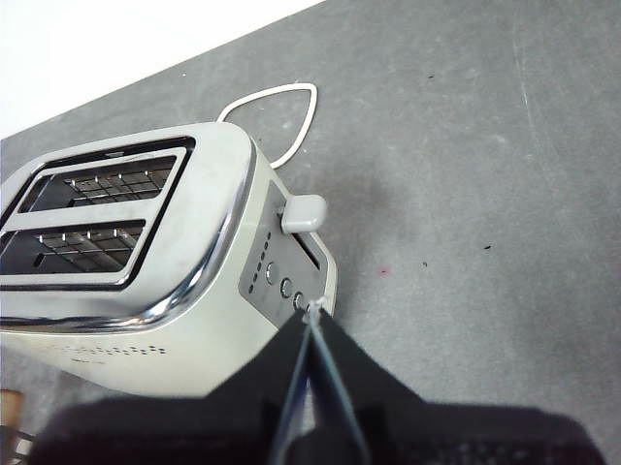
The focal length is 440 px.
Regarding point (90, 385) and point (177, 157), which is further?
point (90, 385)

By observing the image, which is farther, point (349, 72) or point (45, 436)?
point (349, 72)

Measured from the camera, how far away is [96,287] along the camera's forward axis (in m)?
0.252

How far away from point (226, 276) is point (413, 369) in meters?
0.176

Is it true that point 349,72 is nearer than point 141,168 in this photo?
No

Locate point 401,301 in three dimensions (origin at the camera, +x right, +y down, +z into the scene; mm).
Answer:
(70, 60, 371)

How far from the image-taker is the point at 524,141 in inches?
16.27

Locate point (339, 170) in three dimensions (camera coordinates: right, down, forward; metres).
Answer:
(0.023, -0.068, 0.486)

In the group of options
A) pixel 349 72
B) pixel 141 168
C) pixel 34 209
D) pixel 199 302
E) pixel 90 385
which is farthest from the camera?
pixel 349 72

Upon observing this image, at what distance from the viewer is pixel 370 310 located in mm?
377

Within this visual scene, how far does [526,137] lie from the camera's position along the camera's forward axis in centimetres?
41.6

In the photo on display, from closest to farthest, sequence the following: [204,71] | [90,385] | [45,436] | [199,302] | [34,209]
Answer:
1. [45,436]
2. [199,302]
3. [34,209]
4. [90,385]
5. [204,71]

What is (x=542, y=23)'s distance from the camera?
0.493m

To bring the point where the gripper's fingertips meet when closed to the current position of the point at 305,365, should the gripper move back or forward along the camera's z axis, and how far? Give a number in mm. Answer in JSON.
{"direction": "back", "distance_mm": 25}

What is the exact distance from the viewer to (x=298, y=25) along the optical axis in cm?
69.8

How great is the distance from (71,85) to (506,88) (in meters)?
0.762

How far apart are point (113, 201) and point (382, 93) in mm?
331

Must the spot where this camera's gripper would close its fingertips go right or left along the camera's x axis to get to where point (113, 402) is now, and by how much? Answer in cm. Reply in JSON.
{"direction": "left", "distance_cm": 2.6}

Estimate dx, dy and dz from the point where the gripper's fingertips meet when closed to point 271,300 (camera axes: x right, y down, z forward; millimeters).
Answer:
(-30, 19, 147)

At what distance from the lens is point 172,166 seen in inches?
12.04

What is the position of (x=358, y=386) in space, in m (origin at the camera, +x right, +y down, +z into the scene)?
(0.008, 0.030, 0.086)

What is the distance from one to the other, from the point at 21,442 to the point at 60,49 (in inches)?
25.30

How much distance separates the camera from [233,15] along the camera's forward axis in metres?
0.726

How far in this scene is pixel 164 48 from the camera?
770 millimetres

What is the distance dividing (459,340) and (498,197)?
13.8cm

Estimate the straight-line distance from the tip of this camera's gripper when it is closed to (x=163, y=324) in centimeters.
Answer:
12.9

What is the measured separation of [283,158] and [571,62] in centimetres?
32.0
